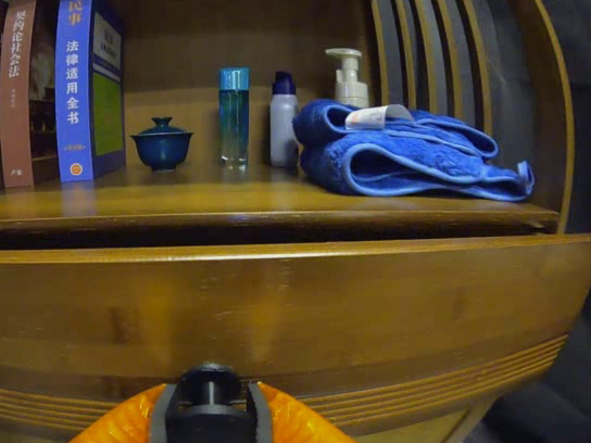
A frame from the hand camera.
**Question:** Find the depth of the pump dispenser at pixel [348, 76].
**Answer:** approx. 0.43 m

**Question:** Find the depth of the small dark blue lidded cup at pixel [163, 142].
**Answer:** approx. 0.38 m

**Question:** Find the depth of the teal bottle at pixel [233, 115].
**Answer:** approx. 0.41 m

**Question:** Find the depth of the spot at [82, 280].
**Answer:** approx. 0.12 m

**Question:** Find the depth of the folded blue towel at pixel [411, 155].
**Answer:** approx. 0.24 m

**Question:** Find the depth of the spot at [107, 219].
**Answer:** approx. 0.16 m

